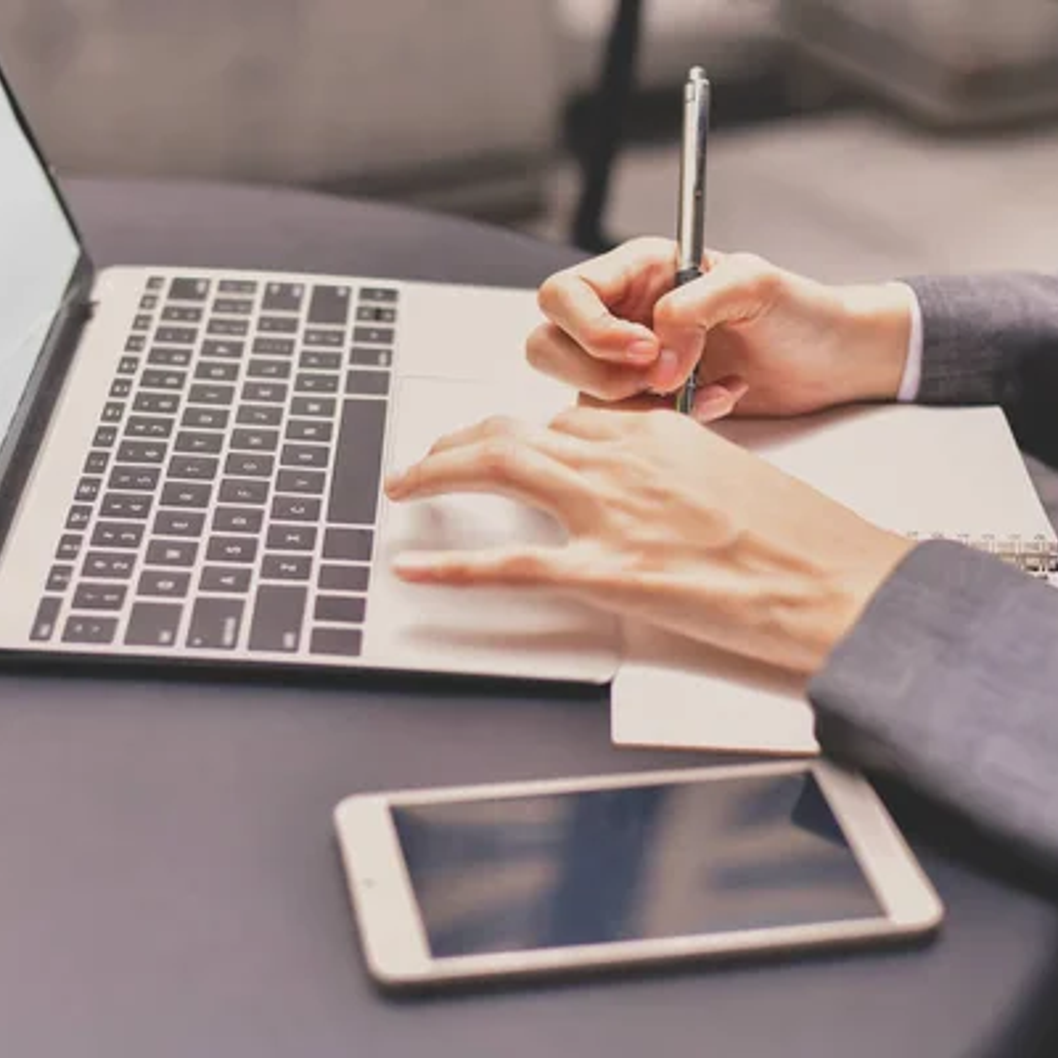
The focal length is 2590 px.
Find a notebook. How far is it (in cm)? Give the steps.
Pixel: (882, 490)
Endpoints: (617, 744), (1003, 416)
Span in the image = √((1003 - 617)² + (744 - 416)²) = 507 px
Actual span ≈ 21.1 cm
Depth = focal length · actual span / span in the image = 2590 · 21.1 / 507 = 107.8 cm
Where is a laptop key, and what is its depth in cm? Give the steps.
Pixel: (358, 464)
Endpoints: (350, 525), (366, 400)
Span in the image = √((366 - 350)² + (525 - 400)²) = 126 px
Actual span ≈ 5.2 cm
Depth = focal length · actual span / span in the image = 2590 · 5.2 / 126 = 106.9 cm
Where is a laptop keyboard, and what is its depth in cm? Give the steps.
Pixel: (231, 474)
Endpoints: (149, 646), (324, 284)
Span in the image = √((324 - 149)² + (646 - 284)²) = 402 px
Actual span ≈ 16.6 cm
Depth = focal length · actual span / span in the image = 2590 · 16.6 / 402 = 107.0 cm
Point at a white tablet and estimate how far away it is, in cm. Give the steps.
Pixel: (628, 871)
Endpoints: (353, 887), (913, 860)
Span in the image = √((913 - 353)² + (887 - 860)²) = 561 px
Actual span ≈ 19.5 cm
Depth = focal length · actual span / span in the image = 2590 · 19.5 / 561 = 90.0 cm
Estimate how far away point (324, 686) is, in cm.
98.0
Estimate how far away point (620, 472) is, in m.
1.019
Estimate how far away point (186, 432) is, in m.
1.096
